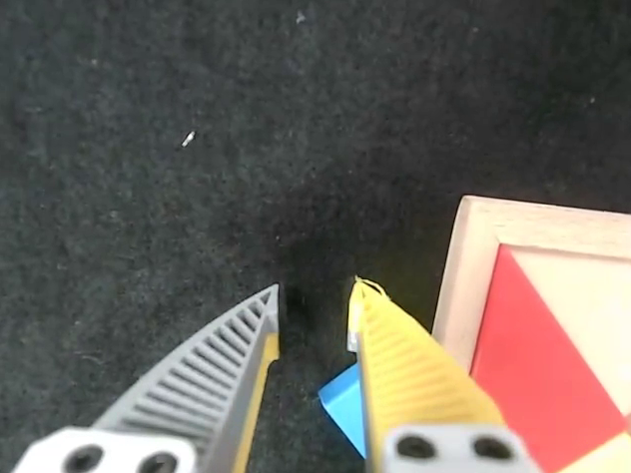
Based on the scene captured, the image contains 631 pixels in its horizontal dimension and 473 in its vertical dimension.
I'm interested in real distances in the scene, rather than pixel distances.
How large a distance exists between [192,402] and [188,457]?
0.053 feet

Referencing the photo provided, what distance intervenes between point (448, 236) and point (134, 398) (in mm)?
86

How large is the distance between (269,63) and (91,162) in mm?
52

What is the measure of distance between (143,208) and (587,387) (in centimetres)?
13.2

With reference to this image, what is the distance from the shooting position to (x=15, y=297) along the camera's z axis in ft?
0.41

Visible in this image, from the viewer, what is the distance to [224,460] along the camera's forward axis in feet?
0.26

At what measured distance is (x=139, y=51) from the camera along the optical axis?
11.0 cm

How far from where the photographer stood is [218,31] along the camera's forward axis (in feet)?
0.36

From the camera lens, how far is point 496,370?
0.419 ft

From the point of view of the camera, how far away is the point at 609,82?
0.380 feet

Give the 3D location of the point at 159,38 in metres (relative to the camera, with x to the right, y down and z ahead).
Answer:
(-0.038, -0.048, 0.110)

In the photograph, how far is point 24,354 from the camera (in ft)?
0.42

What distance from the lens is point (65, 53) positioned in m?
0.11

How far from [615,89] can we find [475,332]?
0.236 ft

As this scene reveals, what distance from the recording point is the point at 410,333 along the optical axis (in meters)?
0.10

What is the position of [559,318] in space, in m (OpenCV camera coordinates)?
(0.067, 0.022, 0.126)

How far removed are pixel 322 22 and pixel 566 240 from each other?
0.274 ft

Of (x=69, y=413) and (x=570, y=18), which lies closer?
(x=570, y=18)

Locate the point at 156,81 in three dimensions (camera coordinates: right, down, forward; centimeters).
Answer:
(-4.0, -3.9, 11.2)
